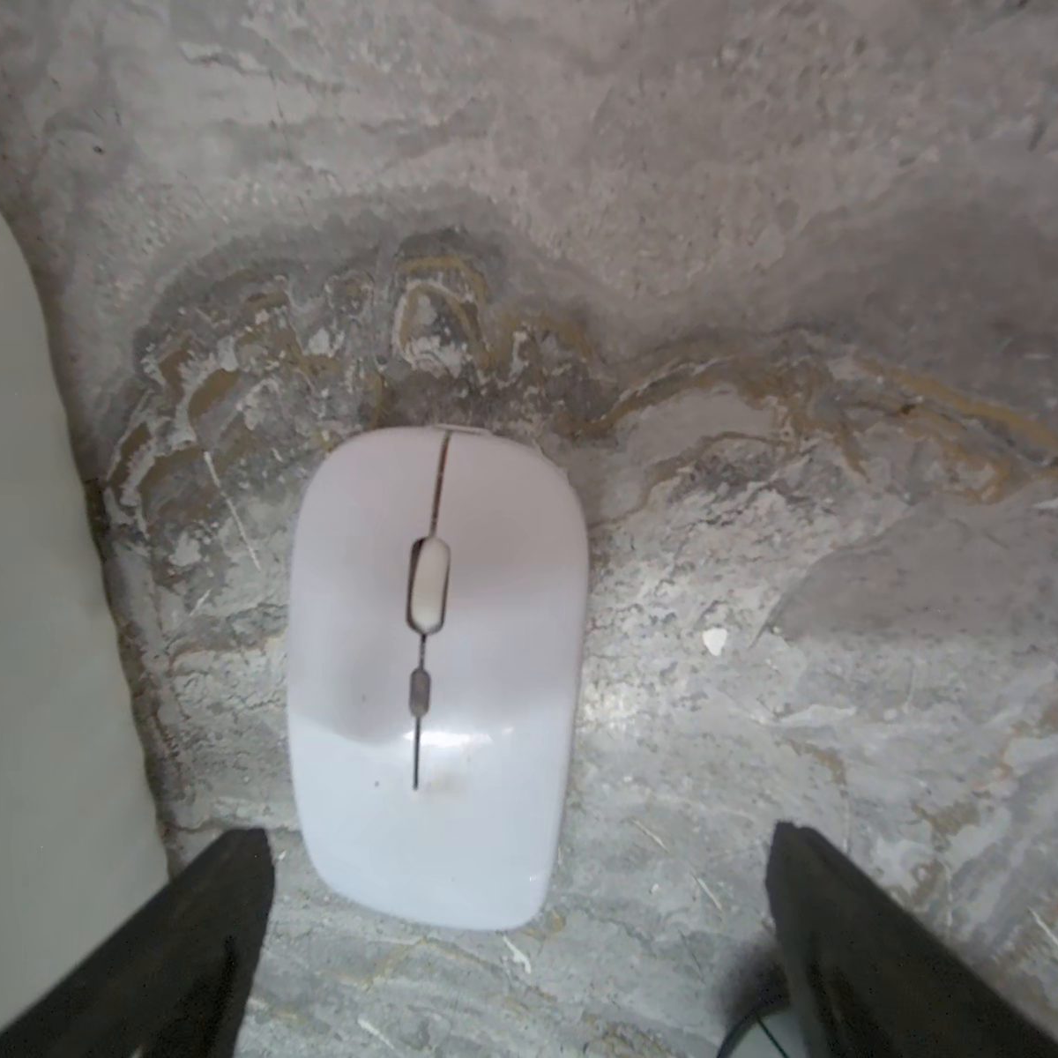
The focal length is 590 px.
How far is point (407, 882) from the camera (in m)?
0.126
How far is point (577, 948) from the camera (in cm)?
15.4
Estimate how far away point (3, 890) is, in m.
0.099
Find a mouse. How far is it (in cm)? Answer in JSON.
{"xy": [437, 563], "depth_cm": 10.4}
